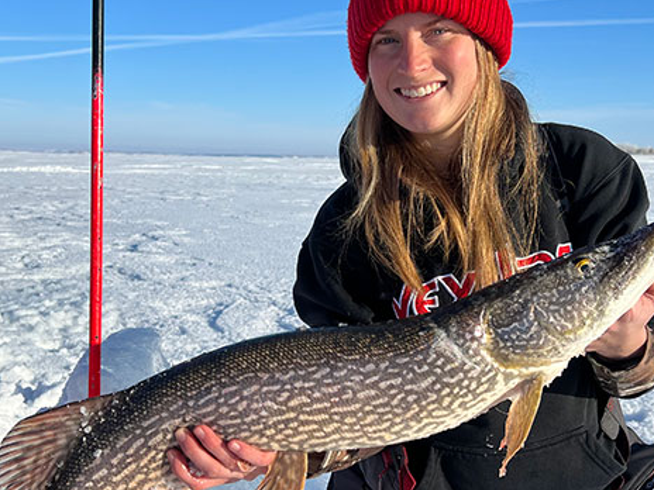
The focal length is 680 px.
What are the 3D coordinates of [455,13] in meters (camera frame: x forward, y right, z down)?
(2.18, 0.41, -0.74)

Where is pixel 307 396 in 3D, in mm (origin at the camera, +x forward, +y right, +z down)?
(1878, -52, 419)

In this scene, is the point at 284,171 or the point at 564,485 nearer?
the point at 564,485

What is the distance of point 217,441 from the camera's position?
189 cm

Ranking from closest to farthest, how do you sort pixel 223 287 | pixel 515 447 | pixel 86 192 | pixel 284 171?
pixel 515 447 → pixel 223 287 → pixel 86 192 → pixel 284 171

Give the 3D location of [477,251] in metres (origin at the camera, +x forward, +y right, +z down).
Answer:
(2.17, 0.48, 0.02)

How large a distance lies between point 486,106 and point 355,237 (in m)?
0.61

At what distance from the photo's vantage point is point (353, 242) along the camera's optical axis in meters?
2.31

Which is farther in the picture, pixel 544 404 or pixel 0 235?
pixel 0 235

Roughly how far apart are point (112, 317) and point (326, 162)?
31.4 m

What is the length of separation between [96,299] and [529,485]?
185 centimetres

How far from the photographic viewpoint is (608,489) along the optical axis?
2090 millimetres

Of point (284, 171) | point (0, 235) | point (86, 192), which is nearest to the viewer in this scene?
point (0, 235)

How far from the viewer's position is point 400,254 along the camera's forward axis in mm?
2173

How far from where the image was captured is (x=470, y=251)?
2.17 meters

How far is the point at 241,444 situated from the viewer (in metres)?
1.91

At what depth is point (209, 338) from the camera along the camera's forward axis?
453cm

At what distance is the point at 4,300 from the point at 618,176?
489cm

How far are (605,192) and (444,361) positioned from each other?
0.81 meters

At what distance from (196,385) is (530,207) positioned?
3.85ft

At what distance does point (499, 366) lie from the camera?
189 cm

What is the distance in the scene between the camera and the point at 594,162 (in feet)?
7.13
